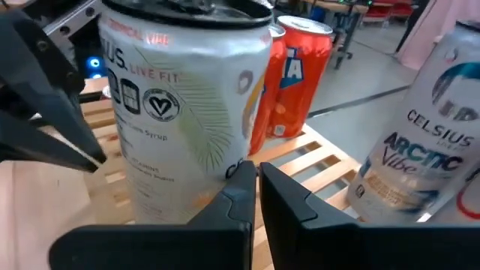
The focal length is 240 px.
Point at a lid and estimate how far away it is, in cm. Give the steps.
Pixel: (232, 19)
Edge pixels: (126, 14), (271, 14)
Size in pixels = 271 - 126 = 145 px
True size ~ 4.6 cm
Depth = focal length * true size / size in pixels = 240 * 4.6 / 145 = 7.6 cm
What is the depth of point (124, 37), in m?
0.067
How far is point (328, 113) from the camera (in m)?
2.407
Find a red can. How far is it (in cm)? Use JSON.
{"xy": [277, 31], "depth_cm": 19.8}
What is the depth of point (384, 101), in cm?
278.7
